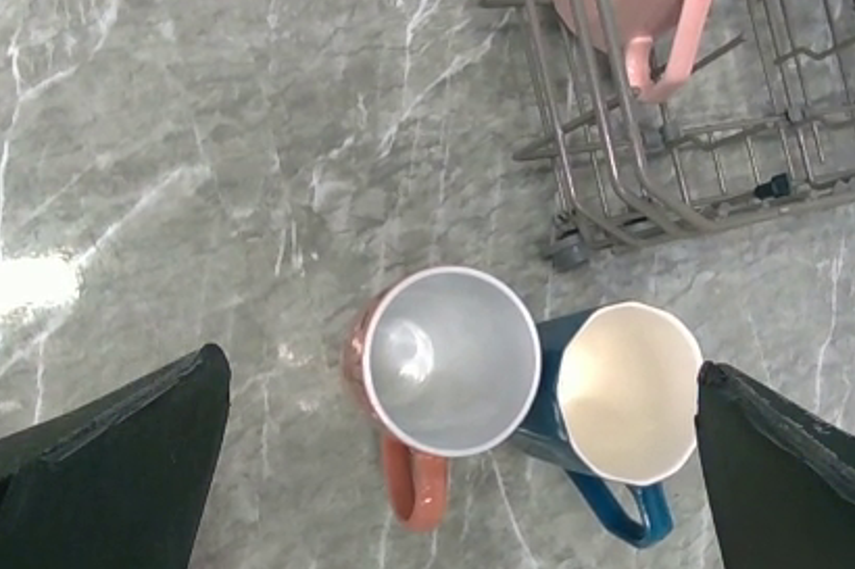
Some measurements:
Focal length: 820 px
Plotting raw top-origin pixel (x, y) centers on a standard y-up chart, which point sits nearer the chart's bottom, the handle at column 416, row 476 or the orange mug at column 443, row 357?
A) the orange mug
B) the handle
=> A
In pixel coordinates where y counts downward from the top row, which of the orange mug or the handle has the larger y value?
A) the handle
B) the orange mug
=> A
